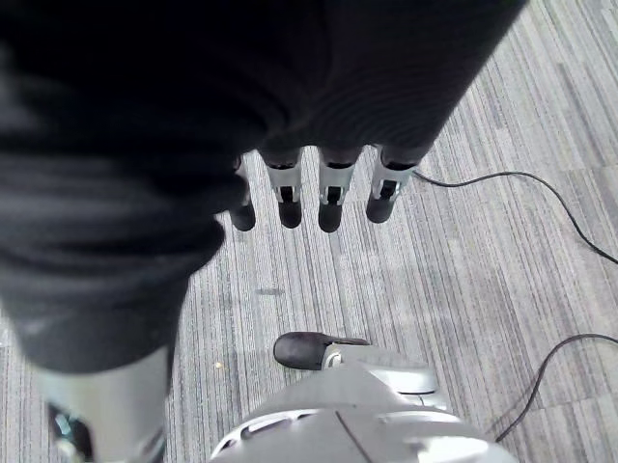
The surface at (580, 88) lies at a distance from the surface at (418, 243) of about 61.4 centimeters.
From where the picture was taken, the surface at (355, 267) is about 65.6 centimeters away.
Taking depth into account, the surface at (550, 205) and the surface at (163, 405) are 87.6 centimeters apart.
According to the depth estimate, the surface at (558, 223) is 68.2 centimeters from the camera.
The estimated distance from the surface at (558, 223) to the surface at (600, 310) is 19.9 centimeters.
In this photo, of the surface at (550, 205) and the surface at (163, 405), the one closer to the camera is the surface at (163, 405).
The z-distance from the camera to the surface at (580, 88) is 76.5 centimeters.
